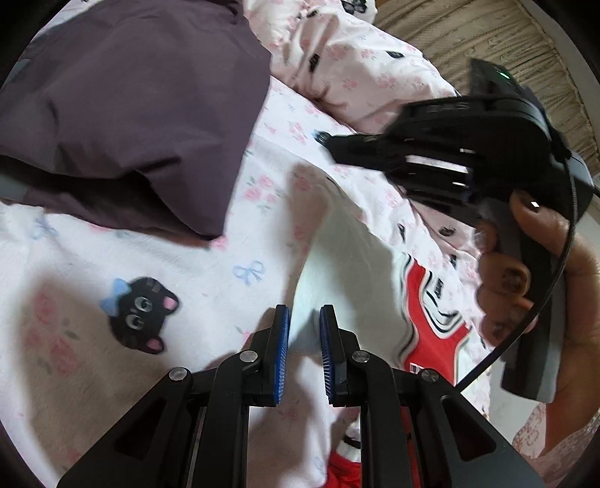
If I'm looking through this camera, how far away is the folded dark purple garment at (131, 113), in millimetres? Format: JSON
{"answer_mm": 53}

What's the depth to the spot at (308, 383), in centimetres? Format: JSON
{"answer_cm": 10.4}

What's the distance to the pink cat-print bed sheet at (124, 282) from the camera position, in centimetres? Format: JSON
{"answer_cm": 6.9}

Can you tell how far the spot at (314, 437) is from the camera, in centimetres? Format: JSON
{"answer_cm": 8.9}

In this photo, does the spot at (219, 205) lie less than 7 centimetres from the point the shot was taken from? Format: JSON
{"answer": false}

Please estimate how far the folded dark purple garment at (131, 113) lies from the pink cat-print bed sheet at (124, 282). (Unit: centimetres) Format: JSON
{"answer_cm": 6.3}

